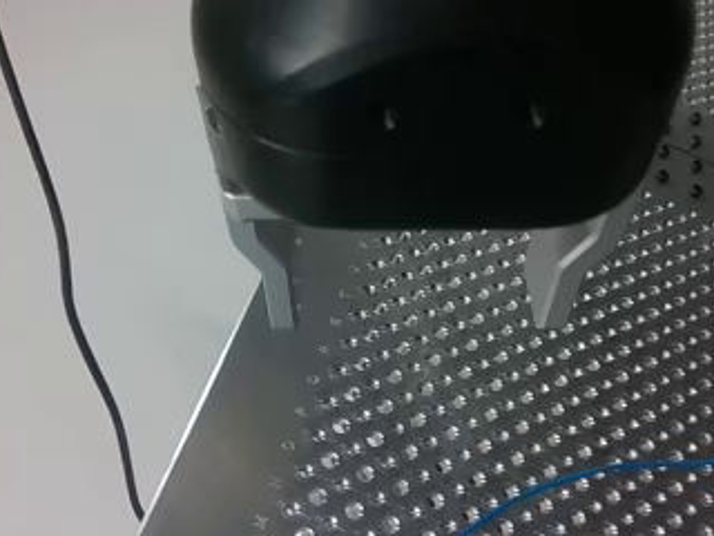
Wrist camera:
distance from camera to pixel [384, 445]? The range from the camera to pixel [384, 445] is 36.3 centimeters.
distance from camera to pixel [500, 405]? The range from the camera to pixel [500, 405] is 39.8 centimeters.
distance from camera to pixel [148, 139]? The range from the camera to pixel [148, 139] is 44.7 centimeters.
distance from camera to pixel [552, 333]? The range from the camera to pixel [552, 333] is 43.6 centimeters.
